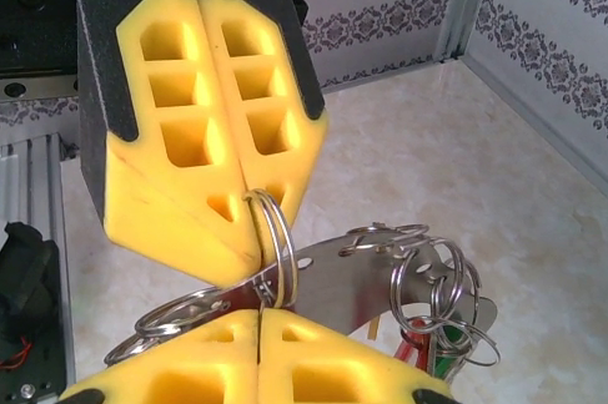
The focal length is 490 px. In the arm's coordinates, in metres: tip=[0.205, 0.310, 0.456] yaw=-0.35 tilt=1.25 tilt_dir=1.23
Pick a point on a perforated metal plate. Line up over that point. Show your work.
Perforated metal plate: pixel (357, 269)
Spot straight below the gripper: below the picture
Gap right in the picture ≈ 0.025 m
Gap up in the picture ≈ 0.027 m
Picture right, in the arm's axes = (cos(yaw), sin(yaw)) = (cos(-0.35), sin(-0.35)) = (0.939, -0.343)
Picture up, in the arm's axes = (-sin(yaw), cos(yaw)) = (0.343, 0.939)
Move = gap right × picture right + gap up × picture up = 0.025 × (0.939, -0.343) + 0.027 × (0.343, 0.939) = (0.033, 0.017) m
New position = tip + move = (0.205, 0.310) + (0.033, 0.017) = (0.238, 0.327) m
Length of the move = √(0.033² + 0.017²) = 0.037 m
Already lined up (within 0.02 m)? 0.037 ≥ 0.02, so no
